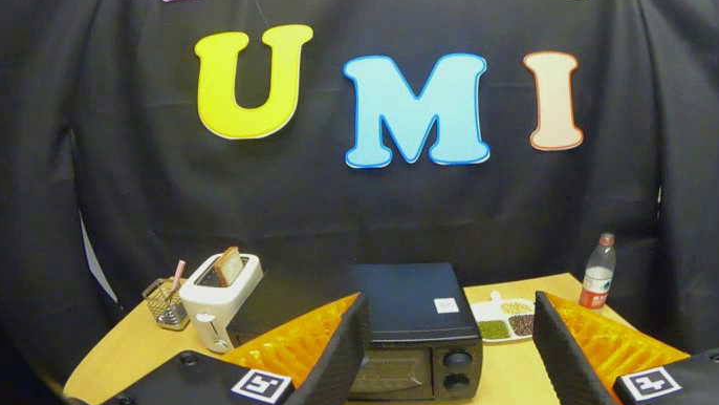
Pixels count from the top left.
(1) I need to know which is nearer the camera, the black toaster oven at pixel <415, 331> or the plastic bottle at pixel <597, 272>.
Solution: the black toaster oven
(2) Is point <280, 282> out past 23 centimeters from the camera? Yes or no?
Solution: yes
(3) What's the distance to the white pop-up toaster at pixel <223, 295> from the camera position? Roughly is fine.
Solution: 54 centimeters
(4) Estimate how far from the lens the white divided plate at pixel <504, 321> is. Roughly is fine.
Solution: 62 centimeters
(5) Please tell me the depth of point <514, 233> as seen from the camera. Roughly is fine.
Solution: 85 centimeters
